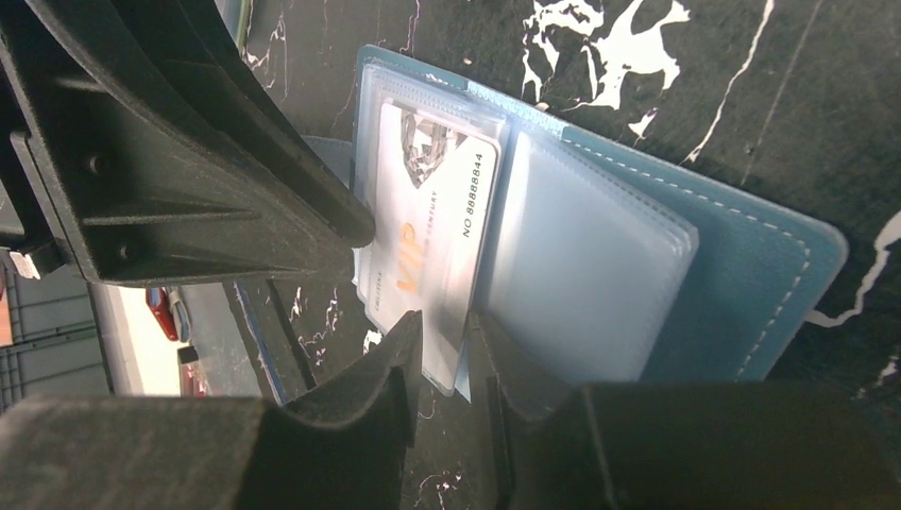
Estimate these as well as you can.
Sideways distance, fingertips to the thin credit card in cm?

0.2 to the left

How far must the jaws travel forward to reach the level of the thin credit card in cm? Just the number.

3.0

